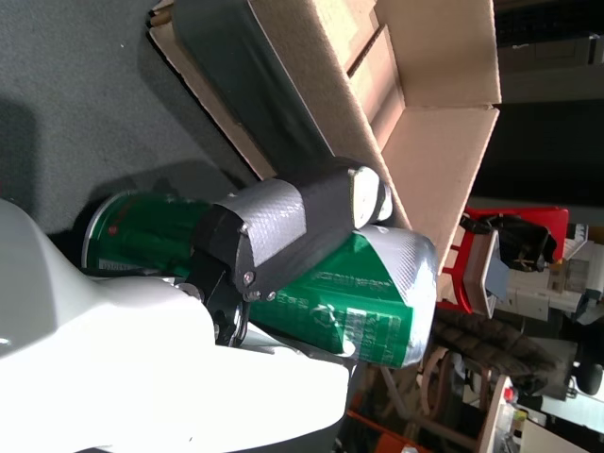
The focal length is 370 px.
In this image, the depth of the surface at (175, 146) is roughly 19.1 centimeters.
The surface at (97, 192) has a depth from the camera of 16.4 centimeters.
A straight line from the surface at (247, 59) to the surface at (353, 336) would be 11.6 centimeters long.
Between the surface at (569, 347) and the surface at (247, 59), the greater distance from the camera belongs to the surface at (569, 347).
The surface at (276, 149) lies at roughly 19.7 centimeters from the camera.
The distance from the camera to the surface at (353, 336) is 12.7 centimeters.
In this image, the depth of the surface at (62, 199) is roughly 15.3 centimeters.
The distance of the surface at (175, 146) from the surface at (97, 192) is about 4.5 centimeters.
